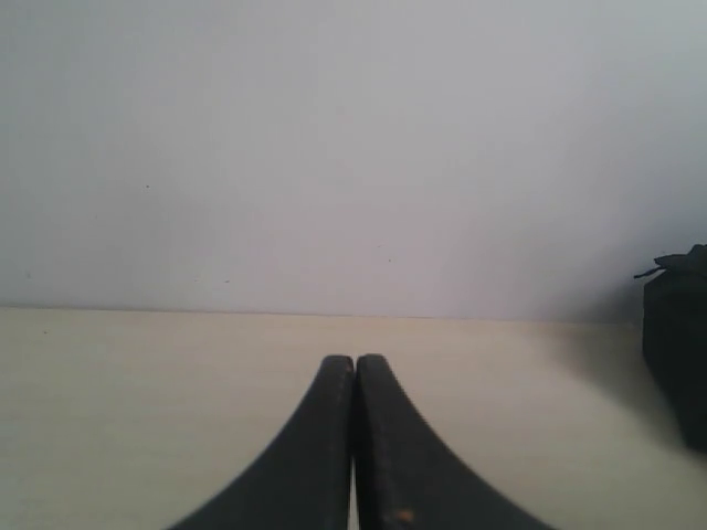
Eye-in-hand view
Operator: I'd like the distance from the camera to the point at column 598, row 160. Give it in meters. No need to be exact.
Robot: 0.66 meters
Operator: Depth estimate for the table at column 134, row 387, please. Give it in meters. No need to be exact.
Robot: 0.55 meters
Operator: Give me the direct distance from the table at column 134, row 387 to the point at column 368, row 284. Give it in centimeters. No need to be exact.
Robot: 31 centimeters
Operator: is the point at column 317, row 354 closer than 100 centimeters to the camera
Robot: Yes
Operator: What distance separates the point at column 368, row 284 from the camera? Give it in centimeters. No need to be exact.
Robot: 72 centimeters
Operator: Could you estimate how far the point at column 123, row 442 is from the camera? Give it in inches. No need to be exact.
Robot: 19 inches
